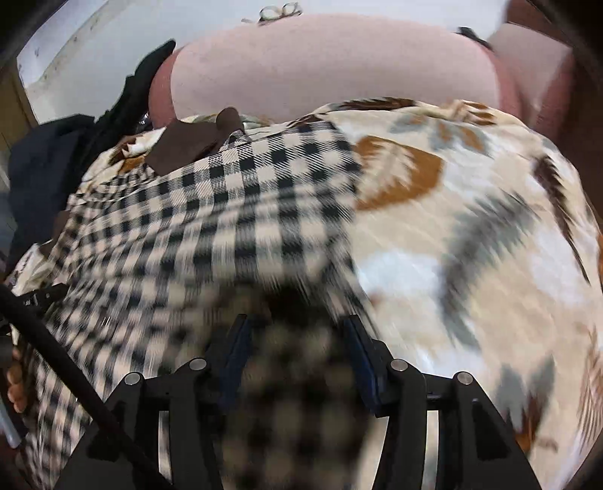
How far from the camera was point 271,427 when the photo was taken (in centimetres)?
9.2

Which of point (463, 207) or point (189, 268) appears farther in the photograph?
point (463, 207)

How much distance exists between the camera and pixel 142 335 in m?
0.13

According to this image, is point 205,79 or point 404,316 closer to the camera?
point 404,316

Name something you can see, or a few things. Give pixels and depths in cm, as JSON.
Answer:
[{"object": "pink bolster cushion", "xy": [332, 63], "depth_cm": 27.1}, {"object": "blanket", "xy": [470, 225], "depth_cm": 16.2}]

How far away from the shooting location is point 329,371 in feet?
0.35

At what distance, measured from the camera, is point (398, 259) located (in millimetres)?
155

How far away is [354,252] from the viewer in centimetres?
16.4

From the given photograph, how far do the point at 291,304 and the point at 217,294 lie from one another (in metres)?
0.05

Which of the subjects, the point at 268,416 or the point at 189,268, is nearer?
the point at 268,416

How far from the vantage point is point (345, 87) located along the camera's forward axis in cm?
29.4

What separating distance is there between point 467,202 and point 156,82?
56.8 centimetres

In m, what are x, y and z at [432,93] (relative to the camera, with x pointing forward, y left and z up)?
(0.266, -0.226, 0.278)

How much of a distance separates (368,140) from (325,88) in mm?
144

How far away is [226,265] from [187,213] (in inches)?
3.31

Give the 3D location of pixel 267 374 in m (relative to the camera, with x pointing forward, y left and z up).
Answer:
(0.109, 0.015, -0.059)

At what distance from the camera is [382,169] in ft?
0.71

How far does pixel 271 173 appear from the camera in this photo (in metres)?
0.18
